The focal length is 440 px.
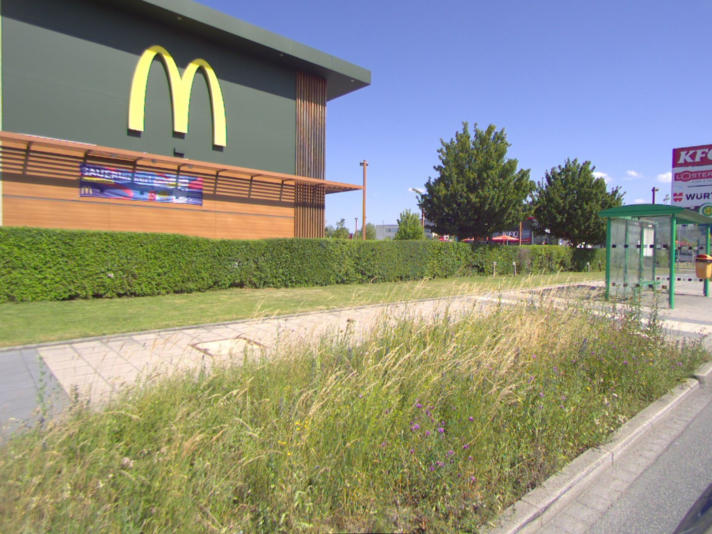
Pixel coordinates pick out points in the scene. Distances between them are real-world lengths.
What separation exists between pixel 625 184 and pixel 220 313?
25004 mm

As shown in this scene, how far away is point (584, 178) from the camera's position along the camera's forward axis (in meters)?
24.4

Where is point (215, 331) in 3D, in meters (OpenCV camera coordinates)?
(-2.12, 0.94, 6.80)

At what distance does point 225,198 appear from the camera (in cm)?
1766

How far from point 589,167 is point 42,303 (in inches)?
1055

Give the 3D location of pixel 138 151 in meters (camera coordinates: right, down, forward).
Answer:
(-7.12, -3.65, 14.76)

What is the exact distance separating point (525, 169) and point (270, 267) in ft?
38.3

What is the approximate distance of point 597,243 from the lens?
2540 cm

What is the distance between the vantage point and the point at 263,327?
725 cm

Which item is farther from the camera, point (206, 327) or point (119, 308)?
point (119, 308)

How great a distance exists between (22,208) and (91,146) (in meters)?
2.65

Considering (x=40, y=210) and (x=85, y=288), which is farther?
(x=40, y=210)

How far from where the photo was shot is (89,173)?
14.7 metres

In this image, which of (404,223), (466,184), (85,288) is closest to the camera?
(85,288)

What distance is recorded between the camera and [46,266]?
908cm

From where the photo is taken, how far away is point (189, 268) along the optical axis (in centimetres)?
1085

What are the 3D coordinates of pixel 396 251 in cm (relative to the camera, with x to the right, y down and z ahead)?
(142, -53, 1524)

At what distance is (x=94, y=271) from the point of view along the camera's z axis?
959 centimetres

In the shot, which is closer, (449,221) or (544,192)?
(449,221)

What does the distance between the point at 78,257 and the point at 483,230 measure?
1540cm

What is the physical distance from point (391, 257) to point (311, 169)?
7.18 meters

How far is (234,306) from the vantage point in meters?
8.99

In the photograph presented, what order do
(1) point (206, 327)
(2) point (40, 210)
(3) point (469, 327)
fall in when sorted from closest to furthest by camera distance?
(3) point (469, 327) < (1) point (206, 327) < (2) point (40, 210)
